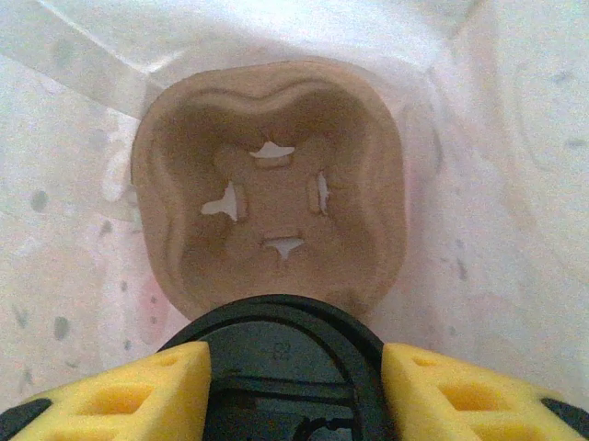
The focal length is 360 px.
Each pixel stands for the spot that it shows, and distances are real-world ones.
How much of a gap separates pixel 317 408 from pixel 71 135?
7.62 inches

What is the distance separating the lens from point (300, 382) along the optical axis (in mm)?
80

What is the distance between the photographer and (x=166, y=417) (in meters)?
0.063

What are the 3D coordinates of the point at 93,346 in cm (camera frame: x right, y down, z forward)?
(-11.4, 6.9, 20.2)

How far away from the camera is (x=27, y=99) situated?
0.638 ft

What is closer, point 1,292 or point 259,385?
point 259,385

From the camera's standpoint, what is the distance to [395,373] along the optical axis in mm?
81

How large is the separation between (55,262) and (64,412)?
17.0 cm

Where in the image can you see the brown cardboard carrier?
[267, 137]

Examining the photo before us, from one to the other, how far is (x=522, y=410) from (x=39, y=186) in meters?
0.233

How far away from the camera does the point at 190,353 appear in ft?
0.272

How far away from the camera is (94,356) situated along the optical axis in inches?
7.97

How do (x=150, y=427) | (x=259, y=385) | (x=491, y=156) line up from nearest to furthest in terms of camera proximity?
(x=150, y=427) < (x=259, y=385) < (x=491, y=156)

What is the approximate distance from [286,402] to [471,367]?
1.59 inches

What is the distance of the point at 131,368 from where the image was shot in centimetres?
7.5

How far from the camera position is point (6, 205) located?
20.0cm

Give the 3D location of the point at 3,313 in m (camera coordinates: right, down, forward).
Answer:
(-0.167, 0.051, 0.206)
